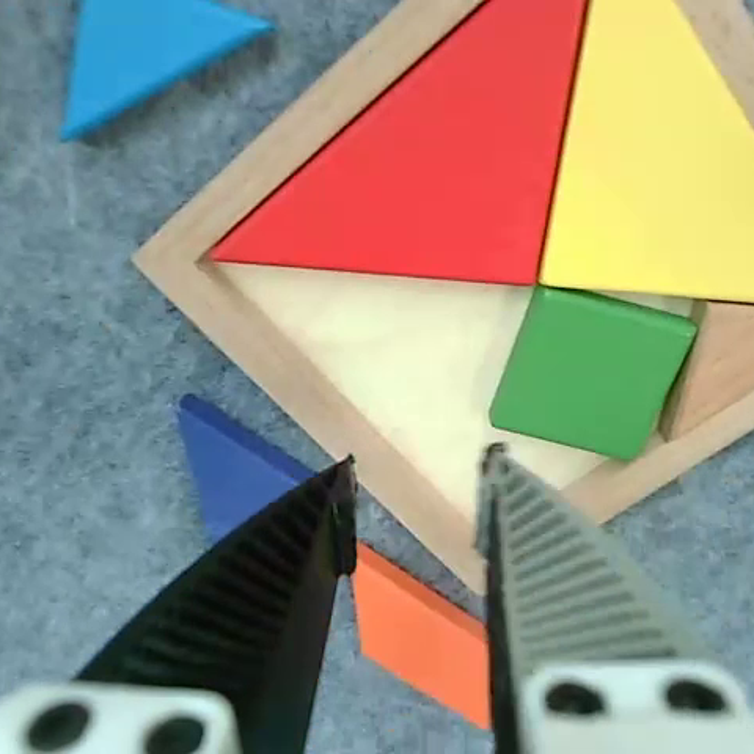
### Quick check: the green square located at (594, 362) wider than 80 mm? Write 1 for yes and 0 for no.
0

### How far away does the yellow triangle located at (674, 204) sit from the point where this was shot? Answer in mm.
142 mm.

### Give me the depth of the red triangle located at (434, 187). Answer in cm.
14.1 cm.

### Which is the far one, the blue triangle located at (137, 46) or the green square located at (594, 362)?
The green square.

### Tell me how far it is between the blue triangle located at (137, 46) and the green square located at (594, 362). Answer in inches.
4.4 in.

